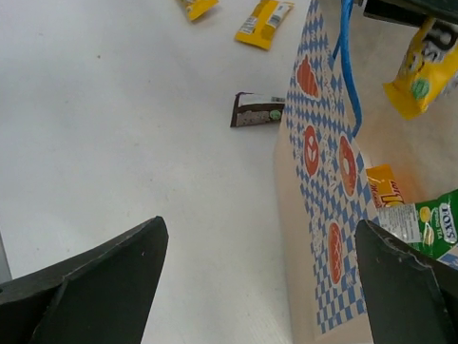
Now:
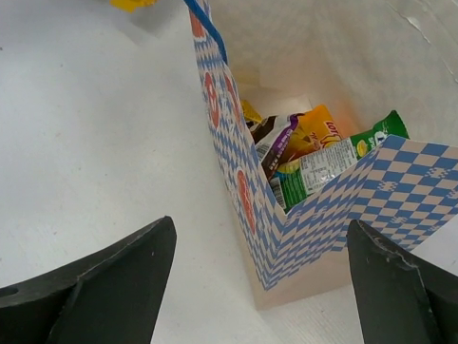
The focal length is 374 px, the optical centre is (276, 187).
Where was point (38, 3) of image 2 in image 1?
[138, 20]
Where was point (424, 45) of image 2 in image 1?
out of view
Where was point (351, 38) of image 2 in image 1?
[432, 117]
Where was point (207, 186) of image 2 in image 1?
[265, 219]
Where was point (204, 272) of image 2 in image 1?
[251, 300]
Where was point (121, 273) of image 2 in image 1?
on the gripper
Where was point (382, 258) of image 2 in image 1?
on the gripper
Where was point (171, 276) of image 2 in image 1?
[219, 297]
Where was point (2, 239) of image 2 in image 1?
[71, 231]
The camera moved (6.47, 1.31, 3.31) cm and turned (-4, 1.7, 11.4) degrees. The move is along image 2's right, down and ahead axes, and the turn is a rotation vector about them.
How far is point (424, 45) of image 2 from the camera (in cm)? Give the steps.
Match in image 1: out of view, so can't triangulate
Depth ≈ 30.7 cm
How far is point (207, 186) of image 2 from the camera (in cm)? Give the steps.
Match in image 1: (265, 219)
Lens distortion: small
Without the rotation = (265, 219) rotated by (4, -1.7, -11.4) degrees = (258, 196)
Parallax in x = 258 - 207 = 51 px
Pixels from centre = 258 - 276 = -18 px
Depth = (focal length * move right - pixels from centre * move ahead) / parallax = (374 * 6.47 - (-18) * 3.31) / 51 = (2419.78 - (-59.58)) / 51 = 2479.36 / 51 = 48.6 cm
